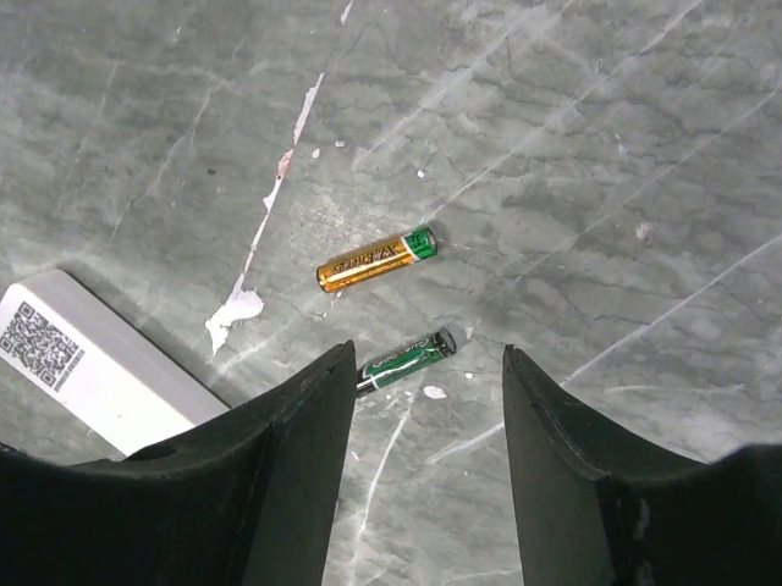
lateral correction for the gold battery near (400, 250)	Left 1 centimetre
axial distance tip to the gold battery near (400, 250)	4 centimetres
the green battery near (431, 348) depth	19 centimetres
